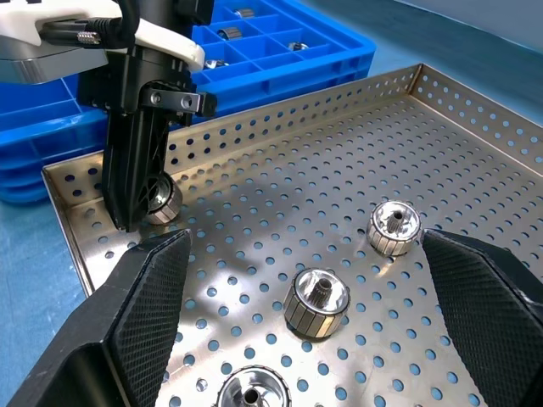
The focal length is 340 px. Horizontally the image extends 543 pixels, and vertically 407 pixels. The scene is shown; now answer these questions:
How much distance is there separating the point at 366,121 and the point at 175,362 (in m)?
0.291

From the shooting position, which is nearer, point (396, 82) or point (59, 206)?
point (59, 206)

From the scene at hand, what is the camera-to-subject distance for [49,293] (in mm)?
189

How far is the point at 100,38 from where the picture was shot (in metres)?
0.120

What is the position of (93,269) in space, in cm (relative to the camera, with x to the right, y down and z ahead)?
(-10.7, 4.0, 20.5)

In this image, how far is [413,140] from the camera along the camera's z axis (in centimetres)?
33.5

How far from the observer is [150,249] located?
0.079 metres

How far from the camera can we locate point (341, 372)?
17.7 cm

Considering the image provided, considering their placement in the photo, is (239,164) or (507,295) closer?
(507,295)

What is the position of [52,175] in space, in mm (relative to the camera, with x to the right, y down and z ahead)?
(-140, -18, 214)

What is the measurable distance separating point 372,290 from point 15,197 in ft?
0.800

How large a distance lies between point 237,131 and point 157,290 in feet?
0.734

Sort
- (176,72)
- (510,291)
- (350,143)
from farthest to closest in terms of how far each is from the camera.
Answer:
(350,143) → (176,72) → (510,291)

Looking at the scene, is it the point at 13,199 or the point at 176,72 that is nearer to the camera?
the point at 176,72

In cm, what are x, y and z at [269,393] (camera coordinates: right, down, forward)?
(0.1, 8.7, 15.2)

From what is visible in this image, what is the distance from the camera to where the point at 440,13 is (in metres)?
0.638

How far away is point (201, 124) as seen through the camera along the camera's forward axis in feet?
0.843

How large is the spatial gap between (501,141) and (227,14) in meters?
0.365

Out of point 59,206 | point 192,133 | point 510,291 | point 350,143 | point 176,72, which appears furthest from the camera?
point 350,143

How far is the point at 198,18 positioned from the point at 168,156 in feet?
0.361

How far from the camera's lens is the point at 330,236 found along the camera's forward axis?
240 millimetres

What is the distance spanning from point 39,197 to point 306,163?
20.6 centimetres

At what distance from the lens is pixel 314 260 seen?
22.5 cm
